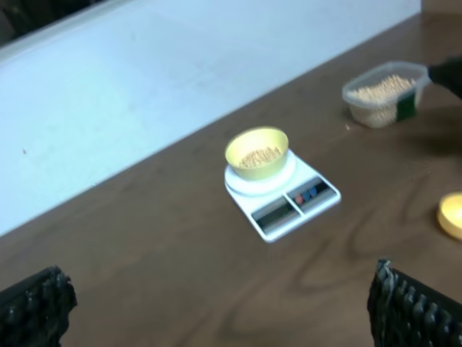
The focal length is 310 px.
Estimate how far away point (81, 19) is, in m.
0.685
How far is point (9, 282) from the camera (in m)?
0.651
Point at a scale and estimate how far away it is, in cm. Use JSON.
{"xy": [281, 200], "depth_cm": 54.5}
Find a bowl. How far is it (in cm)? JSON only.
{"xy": [262, 138], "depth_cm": 62.5}
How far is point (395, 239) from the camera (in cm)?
44.4
